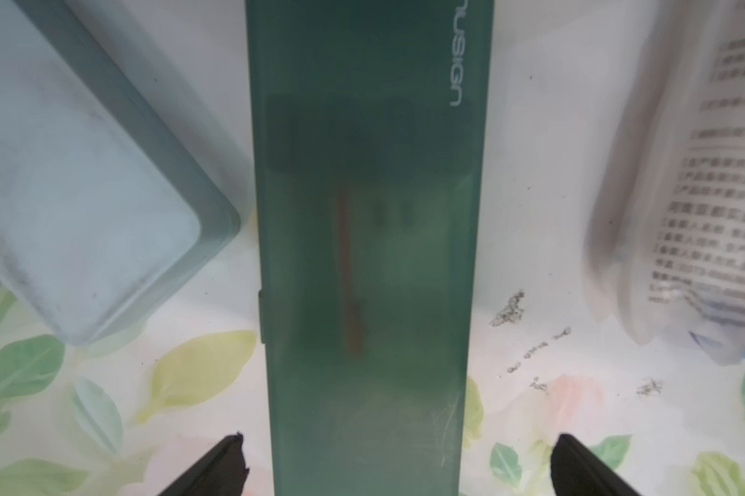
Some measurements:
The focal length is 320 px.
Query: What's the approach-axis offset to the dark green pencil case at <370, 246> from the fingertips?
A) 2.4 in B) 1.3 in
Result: B) 1.3 in
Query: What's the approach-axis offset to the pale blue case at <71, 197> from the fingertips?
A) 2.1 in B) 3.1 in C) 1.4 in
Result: C) 1.4 in
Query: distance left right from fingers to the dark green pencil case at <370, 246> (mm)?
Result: 10 mm left
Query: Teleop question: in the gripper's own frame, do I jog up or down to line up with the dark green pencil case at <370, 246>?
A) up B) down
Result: A) up
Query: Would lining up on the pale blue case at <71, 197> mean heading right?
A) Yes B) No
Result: B) No
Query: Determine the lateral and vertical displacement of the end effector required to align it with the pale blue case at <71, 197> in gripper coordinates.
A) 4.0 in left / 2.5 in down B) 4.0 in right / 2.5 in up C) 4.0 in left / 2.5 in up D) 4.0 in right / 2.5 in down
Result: C) 4.0 in left / 2.5 in up
